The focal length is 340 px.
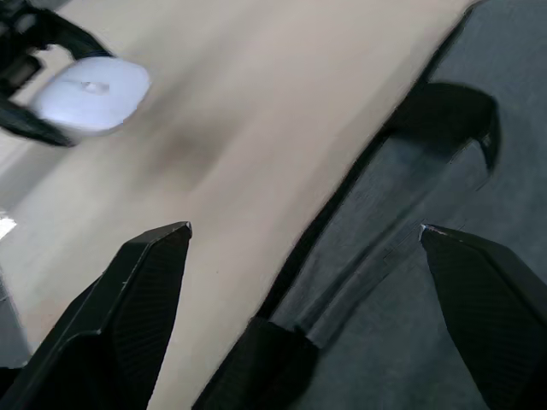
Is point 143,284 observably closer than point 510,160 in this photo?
Yes

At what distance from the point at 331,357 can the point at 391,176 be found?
0.08 meters

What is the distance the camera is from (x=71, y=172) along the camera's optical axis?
0.977 ft

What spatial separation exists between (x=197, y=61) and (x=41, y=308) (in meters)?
0.24

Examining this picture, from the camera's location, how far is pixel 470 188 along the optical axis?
5.70 inches

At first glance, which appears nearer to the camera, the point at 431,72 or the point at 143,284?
the point at 143,284

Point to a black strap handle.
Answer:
(449, 116)

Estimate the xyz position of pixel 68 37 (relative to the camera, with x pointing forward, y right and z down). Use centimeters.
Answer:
(24.6, -15.1, -12.2)

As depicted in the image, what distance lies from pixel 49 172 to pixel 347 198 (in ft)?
0.95

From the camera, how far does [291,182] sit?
21.4 centimetres

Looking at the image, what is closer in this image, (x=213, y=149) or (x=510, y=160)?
(x=510, y=160)

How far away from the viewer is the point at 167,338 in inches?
3.11

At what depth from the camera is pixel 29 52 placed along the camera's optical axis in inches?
8.97

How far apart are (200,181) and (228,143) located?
3.5 centimetres

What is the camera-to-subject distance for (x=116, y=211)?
255 mm

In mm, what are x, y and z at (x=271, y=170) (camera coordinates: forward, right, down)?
(225, -1, -21)

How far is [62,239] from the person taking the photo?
10.28 inches

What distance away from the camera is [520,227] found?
0.13 m
